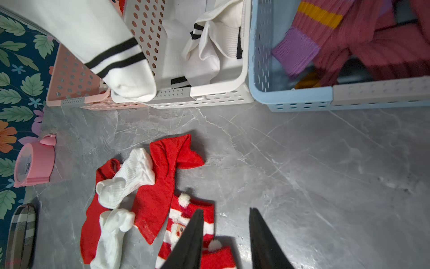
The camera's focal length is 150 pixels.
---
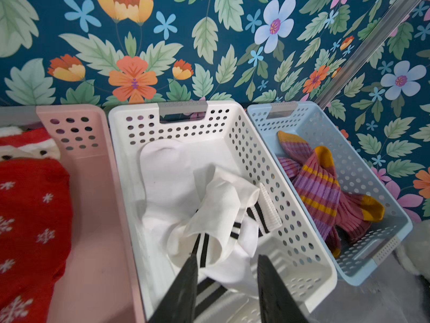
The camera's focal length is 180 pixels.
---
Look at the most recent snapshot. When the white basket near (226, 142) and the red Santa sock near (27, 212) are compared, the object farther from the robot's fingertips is the white basket.
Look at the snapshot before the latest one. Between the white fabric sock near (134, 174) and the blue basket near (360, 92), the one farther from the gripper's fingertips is the white fabric sock.
